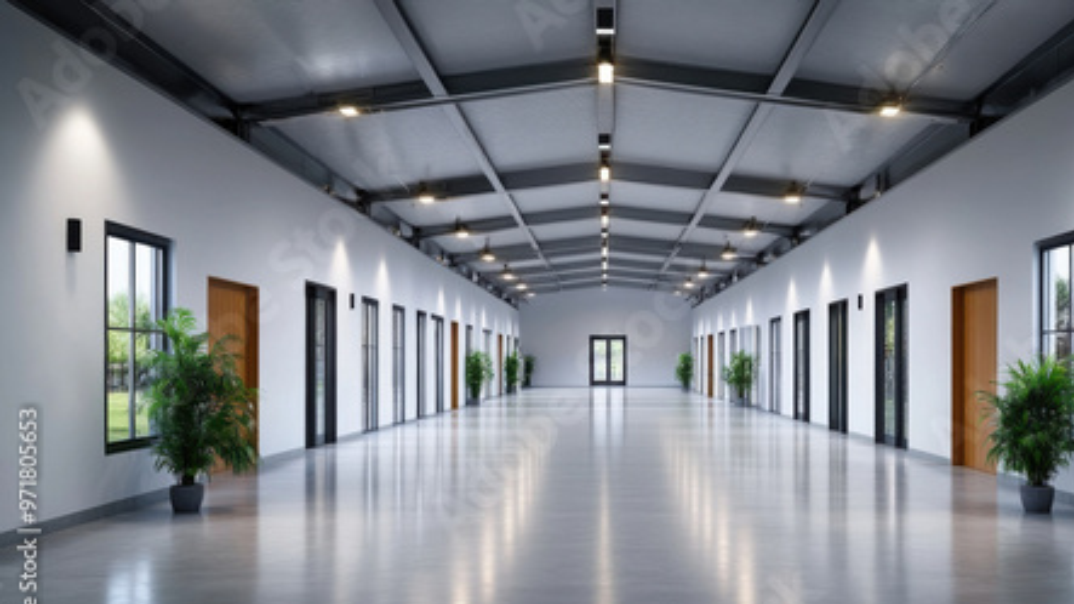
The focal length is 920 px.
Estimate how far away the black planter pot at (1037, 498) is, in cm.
778.5
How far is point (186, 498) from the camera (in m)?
7.805
